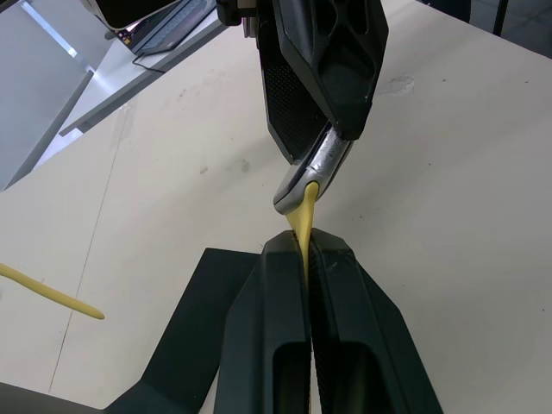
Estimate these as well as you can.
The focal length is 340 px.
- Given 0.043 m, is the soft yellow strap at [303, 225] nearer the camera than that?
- Nope
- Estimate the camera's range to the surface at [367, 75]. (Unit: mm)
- Around 90 mm
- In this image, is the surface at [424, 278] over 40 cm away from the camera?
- Nope
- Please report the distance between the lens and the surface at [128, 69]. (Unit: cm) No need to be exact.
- Around 94 cm
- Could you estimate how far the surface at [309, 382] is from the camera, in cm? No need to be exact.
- Around 6 cm
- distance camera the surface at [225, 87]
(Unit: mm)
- Around 450 mm
